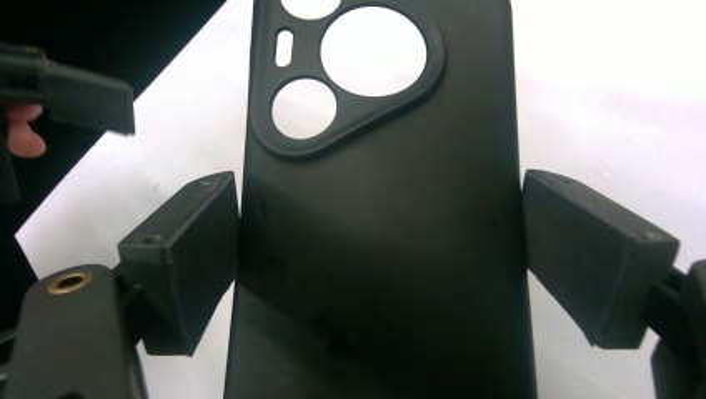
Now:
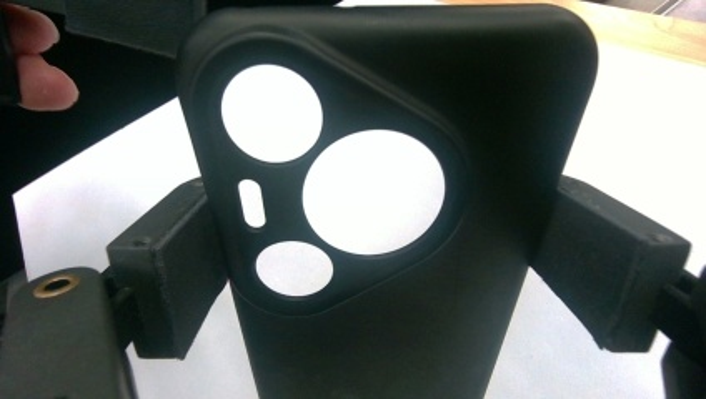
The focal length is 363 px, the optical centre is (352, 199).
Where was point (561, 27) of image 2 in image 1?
out of view
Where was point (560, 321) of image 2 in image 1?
hidden
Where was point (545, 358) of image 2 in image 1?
hidden
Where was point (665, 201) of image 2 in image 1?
[622, 52]
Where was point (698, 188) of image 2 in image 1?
[653, 29]
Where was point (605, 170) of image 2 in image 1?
[559, 39]
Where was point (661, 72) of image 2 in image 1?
out of view
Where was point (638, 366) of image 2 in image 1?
hidden
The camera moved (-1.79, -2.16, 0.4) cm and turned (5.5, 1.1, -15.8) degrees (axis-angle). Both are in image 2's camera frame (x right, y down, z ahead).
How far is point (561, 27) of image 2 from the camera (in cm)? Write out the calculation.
In image 1: out of view, so can't triangulate
Estimated depth ≈ 5.8 cm
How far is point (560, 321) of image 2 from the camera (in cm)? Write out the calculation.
In image 1: hidden, so can't triangulate
Estimated depth ≈ 18.5 cm
